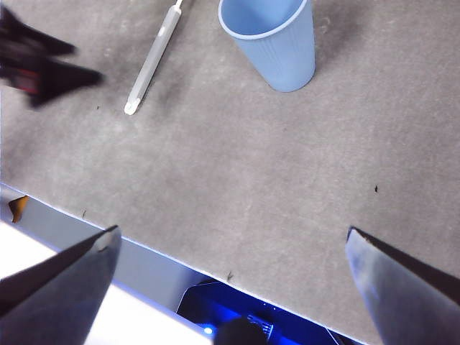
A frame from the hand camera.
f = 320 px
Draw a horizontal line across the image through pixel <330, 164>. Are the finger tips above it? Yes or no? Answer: no
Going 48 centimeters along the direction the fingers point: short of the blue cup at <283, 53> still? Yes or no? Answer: no
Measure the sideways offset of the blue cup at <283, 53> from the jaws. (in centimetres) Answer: 4.3 centimeters right
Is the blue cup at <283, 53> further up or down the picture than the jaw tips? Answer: up
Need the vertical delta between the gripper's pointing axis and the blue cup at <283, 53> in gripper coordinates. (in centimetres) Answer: 6.6 centimeters up
